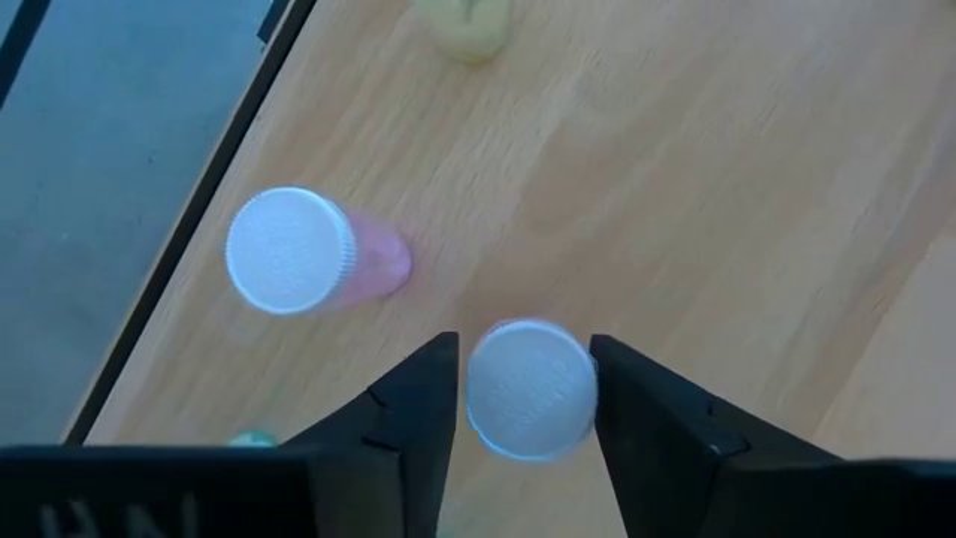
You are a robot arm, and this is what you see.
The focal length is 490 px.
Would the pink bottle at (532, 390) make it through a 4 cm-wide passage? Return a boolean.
true
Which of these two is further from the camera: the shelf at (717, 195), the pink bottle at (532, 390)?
the shelf
